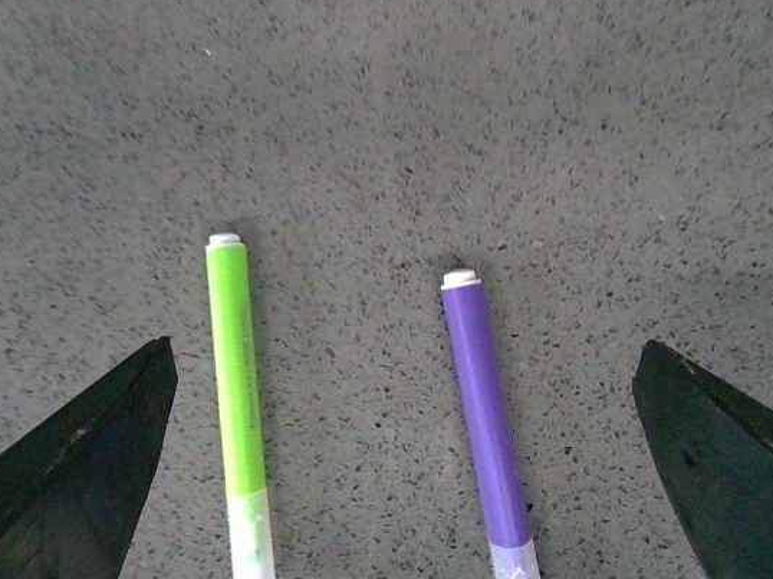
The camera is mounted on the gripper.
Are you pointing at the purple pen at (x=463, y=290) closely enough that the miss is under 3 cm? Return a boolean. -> false
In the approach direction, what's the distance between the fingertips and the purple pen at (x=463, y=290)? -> 96 mm
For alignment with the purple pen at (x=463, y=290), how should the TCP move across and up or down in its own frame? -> right by 34 mm and down by 51 mm
